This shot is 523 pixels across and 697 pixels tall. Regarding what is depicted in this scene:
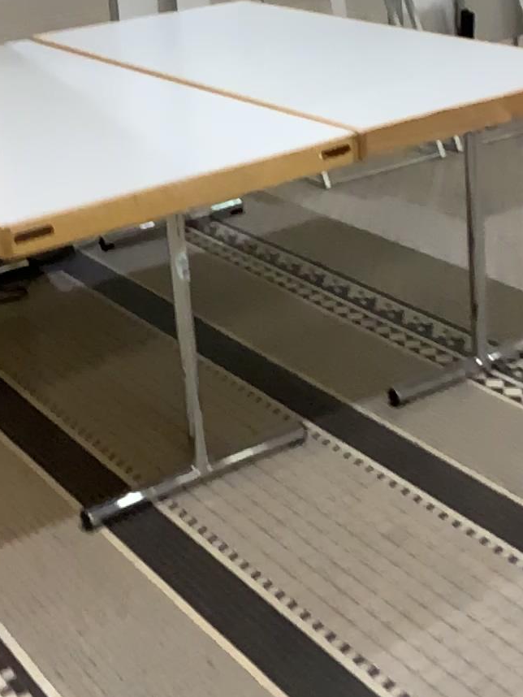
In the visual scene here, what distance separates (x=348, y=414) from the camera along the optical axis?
3.13 m

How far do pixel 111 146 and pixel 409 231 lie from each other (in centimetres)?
168

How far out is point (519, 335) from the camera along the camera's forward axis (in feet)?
11.5

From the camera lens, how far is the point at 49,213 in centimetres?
240

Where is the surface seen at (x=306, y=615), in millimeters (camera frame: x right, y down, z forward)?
(82, 486, 2453)

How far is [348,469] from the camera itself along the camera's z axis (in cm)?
292

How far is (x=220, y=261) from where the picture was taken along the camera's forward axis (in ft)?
13.3

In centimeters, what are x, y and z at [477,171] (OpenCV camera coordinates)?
(81, -66, 476)

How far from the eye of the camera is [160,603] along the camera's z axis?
251 cm

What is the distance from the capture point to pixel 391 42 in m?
3.58

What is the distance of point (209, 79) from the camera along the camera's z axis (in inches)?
128

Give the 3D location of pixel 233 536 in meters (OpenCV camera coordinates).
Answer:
(-0.06, 0.38, 2.71)

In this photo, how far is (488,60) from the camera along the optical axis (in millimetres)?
3412
